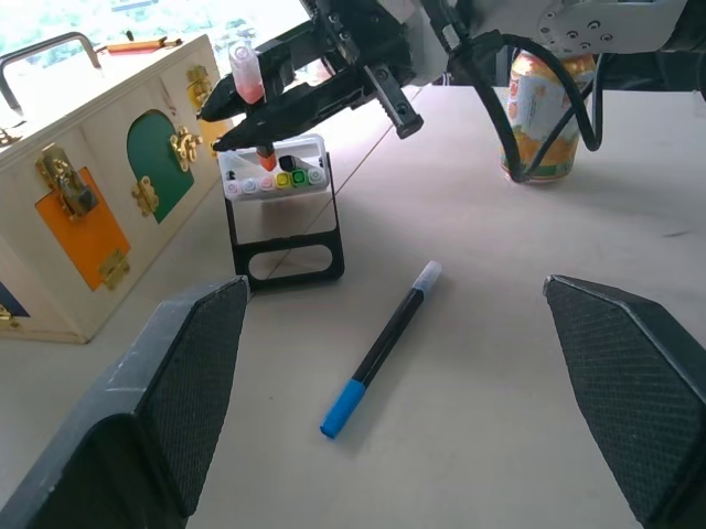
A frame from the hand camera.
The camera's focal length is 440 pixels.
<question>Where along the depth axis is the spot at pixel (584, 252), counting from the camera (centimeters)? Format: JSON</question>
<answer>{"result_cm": 31.1}</answer>
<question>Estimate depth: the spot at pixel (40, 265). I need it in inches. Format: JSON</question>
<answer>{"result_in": 10.1}</answer>
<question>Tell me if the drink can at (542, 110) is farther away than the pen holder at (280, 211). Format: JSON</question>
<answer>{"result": false}</answer>
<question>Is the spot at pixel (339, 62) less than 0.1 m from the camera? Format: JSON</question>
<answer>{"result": false}</answer>
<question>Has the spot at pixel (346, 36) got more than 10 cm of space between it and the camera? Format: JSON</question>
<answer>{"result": true}</answer>
